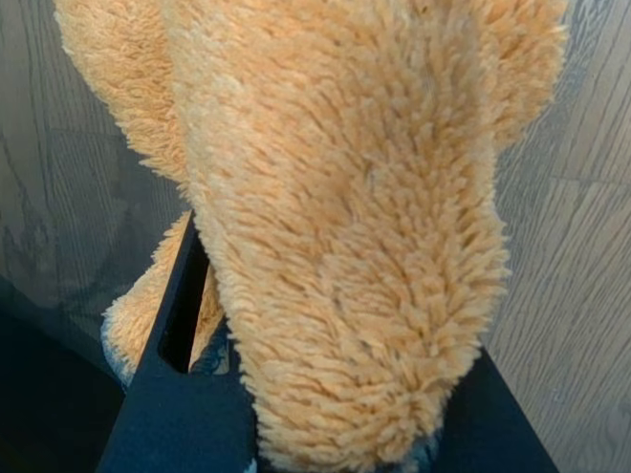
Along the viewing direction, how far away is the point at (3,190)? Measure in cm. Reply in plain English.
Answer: The depth is 45.9 cm.
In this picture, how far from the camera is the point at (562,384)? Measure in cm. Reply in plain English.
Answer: It's roughly 56.6 cm from the lens.
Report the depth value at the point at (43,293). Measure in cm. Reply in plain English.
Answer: The point at (43,293) sits about 51.0 cm away.
